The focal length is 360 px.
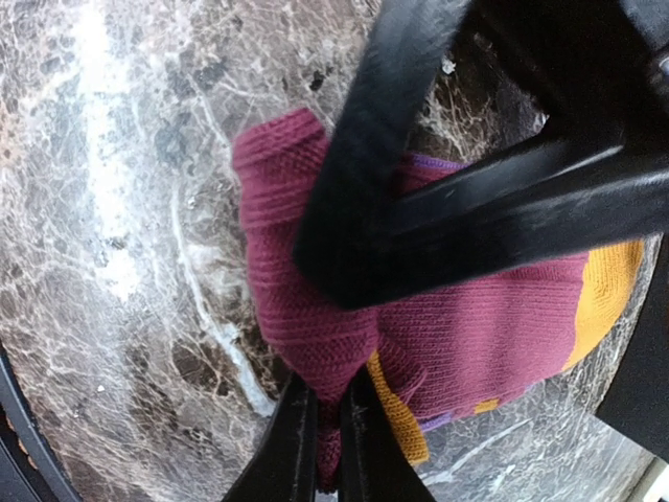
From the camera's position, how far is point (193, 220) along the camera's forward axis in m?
0.080

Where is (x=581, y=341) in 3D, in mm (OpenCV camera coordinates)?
(98, 34, 109)

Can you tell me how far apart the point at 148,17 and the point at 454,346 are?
0.405 feet

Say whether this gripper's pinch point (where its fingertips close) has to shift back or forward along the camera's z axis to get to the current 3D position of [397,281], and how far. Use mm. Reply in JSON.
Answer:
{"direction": "back", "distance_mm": 23}

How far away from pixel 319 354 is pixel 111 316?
5.3 centimetres

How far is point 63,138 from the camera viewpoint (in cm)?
6.7

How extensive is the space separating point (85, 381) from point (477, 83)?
0.141m

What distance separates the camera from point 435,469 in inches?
4.72

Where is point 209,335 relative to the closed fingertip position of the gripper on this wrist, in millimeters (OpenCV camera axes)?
(-30, -9, 5)

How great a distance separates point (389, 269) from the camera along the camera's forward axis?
0.188 feet

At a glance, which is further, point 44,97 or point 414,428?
point 414,428

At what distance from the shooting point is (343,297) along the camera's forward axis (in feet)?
0.205

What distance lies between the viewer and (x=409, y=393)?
0.313 ft

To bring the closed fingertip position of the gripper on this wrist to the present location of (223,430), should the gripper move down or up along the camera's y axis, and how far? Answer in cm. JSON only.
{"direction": "down", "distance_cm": 2.1}

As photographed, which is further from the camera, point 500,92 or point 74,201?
point 500,92

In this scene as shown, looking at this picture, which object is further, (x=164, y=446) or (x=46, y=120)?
(x=164, y=446)

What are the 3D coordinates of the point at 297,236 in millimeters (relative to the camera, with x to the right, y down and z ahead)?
(-4, -3, 60)

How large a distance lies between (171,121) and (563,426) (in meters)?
0.216

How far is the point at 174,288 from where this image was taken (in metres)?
0.081

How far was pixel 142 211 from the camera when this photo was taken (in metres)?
0.076

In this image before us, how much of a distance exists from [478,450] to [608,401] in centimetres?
10.6

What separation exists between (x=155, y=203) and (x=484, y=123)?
0.310ft

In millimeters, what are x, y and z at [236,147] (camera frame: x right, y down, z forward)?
(-20, -23, 77)

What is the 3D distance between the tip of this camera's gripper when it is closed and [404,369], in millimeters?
25

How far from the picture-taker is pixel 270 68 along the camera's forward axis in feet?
0.255
